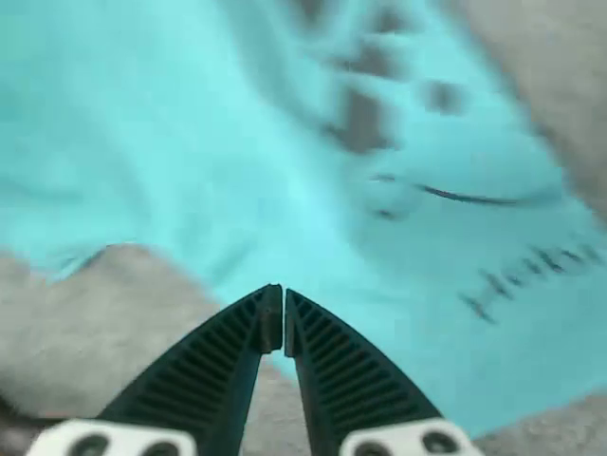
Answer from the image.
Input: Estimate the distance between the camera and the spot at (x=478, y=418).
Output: 23.6 centimeters
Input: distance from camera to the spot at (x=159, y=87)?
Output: 15.6 centimeters
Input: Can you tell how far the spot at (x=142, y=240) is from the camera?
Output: 18.9 centimeters
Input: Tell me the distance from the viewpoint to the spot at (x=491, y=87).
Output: 15.2 centimeters
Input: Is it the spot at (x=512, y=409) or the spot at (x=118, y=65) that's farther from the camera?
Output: the spot at (x=512, y=409)
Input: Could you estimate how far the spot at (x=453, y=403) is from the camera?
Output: 23.1 centimeters
